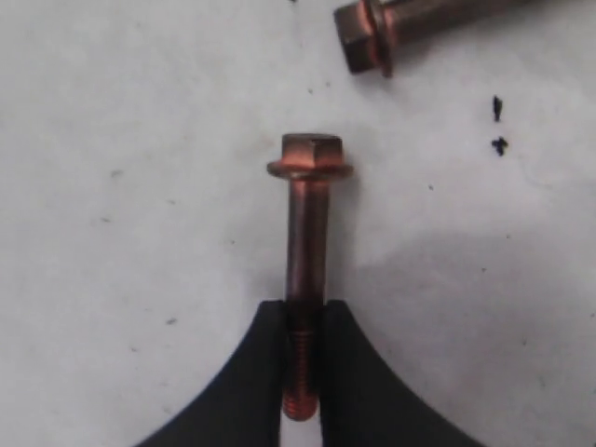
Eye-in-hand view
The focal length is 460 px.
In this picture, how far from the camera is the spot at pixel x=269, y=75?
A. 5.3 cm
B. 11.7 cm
B. 11.7 cm
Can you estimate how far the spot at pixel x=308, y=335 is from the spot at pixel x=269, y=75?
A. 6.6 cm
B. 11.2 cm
A. 6.6 cm
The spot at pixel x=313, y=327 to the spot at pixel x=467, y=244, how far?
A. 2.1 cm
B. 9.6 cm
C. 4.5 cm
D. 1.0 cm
C. 4.5 cm
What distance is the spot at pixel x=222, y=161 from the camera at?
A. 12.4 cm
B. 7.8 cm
A. 12.4 cm
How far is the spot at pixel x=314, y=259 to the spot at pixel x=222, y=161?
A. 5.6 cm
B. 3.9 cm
B. 3.9 cm
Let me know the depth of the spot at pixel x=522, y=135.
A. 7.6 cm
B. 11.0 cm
B. 11.0 cm
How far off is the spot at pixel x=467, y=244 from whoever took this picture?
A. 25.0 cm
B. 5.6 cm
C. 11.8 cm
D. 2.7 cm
C. 11.8 cm
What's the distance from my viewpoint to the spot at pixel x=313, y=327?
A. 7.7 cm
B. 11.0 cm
B. 11.0 cm
